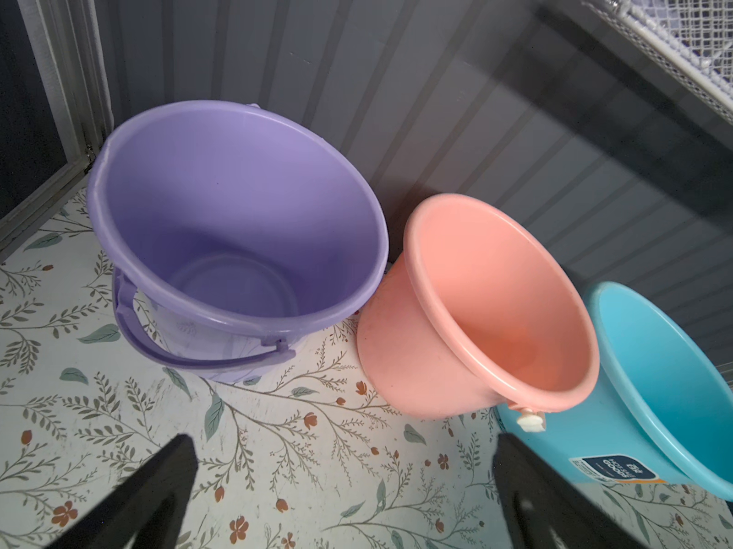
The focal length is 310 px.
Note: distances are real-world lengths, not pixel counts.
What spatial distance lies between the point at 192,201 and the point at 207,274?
92 millimetres

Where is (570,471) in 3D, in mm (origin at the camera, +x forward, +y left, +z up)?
(388, -242, -221)

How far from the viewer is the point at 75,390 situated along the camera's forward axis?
24.8cm

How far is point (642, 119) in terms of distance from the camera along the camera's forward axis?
35.5 centimetres

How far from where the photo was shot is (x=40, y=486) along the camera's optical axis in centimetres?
21.2

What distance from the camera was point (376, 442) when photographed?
0.35 metres

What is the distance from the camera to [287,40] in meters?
0.32

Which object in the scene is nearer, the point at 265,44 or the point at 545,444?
the point at 265,44

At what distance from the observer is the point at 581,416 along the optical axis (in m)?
0.35

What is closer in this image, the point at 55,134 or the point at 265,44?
the point at 265,44

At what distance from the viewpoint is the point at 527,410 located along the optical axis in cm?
24.2

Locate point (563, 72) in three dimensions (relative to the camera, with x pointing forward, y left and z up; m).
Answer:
(0.329, -0.197, 0.191)

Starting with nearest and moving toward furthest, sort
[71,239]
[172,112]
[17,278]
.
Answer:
[172,112] < [17,278] < [71,239]

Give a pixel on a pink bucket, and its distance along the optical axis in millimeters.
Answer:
[498, 303], 406 millimeters

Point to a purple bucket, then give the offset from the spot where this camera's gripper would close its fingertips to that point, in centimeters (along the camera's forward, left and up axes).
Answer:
[236,213], offset (23.8, 13.8, 11.4)

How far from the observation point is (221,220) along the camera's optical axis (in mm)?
334

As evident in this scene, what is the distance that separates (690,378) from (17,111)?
833mm

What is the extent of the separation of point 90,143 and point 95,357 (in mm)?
301

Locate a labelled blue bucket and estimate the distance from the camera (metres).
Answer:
[673,395], 0.419 metres

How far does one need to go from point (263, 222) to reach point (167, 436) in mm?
218
